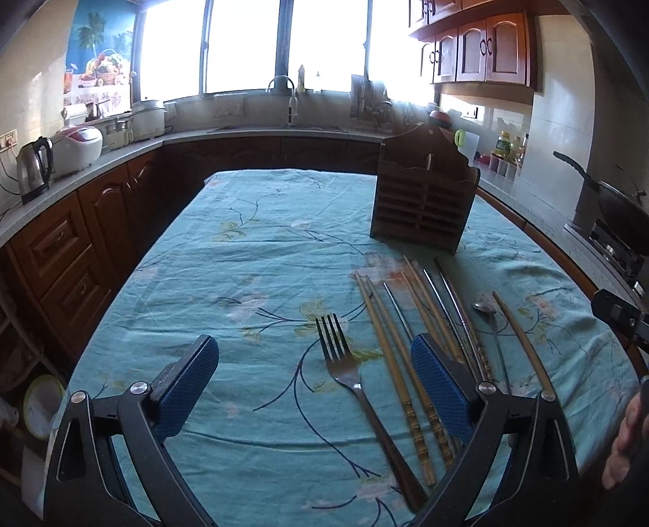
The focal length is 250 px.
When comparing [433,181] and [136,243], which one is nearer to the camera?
[433,181]

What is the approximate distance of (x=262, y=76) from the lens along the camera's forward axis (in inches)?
59.91

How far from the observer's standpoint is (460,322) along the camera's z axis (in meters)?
0.227

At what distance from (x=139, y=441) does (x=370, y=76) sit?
7.245ft

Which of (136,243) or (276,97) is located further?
(276,97)

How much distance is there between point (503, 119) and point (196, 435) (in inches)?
68.93

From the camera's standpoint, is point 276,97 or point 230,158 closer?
point 230,158

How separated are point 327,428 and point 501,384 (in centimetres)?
16.4

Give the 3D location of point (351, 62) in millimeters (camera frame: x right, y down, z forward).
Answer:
(309, -1592, 1463)

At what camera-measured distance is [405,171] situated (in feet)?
0.985

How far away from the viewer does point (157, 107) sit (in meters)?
1.228

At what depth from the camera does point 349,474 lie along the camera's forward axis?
0.115 meters

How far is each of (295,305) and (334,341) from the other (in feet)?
0.182

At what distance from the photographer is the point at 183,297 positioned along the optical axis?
235mm

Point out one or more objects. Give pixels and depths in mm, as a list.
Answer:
- fork [345, 373]: 181 mm
- bench [252, 227]: 366 mm

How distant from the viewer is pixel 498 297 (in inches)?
10.17

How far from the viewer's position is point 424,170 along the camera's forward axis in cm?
29.1

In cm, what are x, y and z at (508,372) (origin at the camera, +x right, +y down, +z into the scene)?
(18.9, 10.3, 17.1)
